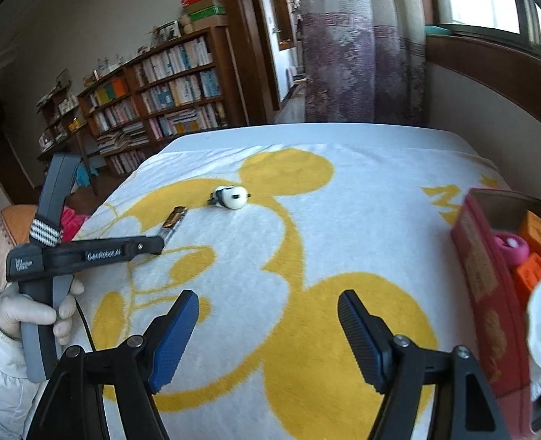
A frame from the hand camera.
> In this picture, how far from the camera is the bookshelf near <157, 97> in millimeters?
1506 mm.
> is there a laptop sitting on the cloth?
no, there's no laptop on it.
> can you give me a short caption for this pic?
robot grippers over a floral tablecloth
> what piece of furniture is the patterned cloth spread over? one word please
table
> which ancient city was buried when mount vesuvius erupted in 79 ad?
pompeii (and herculaneum too)
